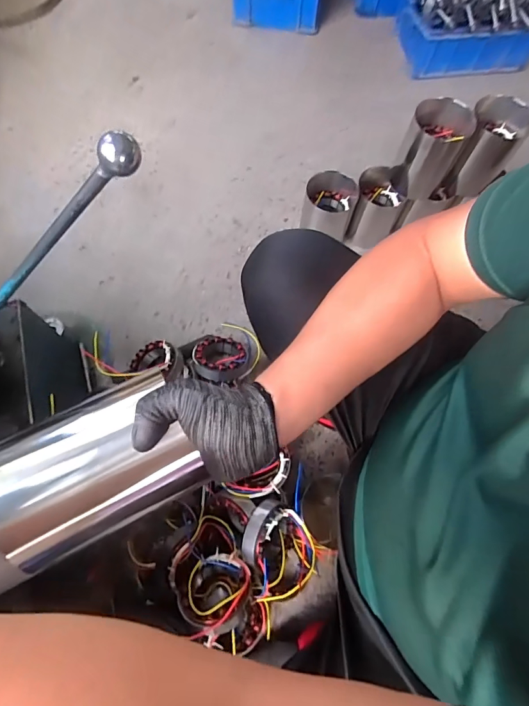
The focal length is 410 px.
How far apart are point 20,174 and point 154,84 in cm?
48.8

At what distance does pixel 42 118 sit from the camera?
1.12 metres

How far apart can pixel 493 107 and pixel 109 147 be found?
2.819ft

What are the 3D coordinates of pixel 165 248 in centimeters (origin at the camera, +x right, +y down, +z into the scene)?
(-24.8, -26.3, 101.7)

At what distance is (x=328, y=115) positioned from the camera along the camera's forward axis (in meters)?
1.30

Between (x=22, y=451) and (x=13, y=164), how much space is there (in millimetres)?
1067

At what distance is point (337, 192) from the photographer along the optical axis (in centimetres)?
98.1

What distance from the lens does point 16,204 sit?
1.10 m

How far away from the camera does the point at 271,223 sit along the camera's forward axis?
3.494 feet

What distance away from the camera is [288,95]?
127.5 centimetres

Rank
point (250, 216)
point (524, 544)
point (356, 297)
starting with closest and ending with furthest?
point (524, 544), point (356, 297), point (250, 216)

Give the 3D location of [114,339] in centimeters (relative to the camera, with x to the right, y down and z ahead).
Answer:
(-34.7, -3.0, 93.6)

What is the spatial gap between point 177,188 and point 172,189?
0.047 feet

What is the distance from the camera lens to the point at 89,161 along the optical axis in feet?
3.62

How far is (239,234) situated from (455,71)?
0.89 metres

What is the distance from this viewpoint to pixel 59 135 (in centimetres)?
111.3

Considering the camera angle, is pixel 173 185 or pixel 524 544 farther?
pixel 173 185

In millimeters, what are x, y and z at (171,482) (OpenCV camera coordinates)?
(-82, 114, 357)

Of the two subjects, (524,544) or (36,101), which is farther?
(36,101)

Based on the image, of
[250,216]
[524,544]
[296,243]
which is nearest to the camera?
[524,544]

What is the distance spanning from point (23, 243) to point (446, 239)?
1109 millimetres

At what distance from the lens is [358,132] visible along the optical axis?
1.13m
